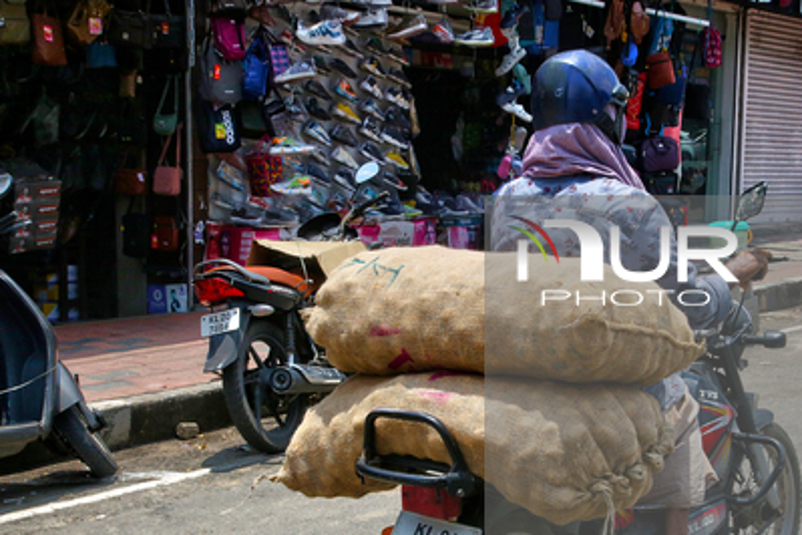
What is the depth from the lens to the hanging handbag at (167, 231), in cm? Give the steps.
Edge pixels: (165, 215), (165, 251)
Physical size parallel to the image plane ≈ 29.4 cm
Apparent size = 251 − 215 = 36 px
Focal length ≈ 1220 px
Distance = focal length × physical size ÷ apparent size = 1220 × 29.4 ÷ 36 = 996.3 cm
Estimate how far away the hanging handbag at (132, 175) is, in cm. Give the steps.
Edge pixels: (129, 150), (129, 196)
Physical size parallel to the image plane ≈ 36.8 cm
Apparent size = 196 − 150 = 46 px
Distance = focal length × physical size ÷ apparent size = 1220 × 36.8 ÷ 46 = 976.0 cm
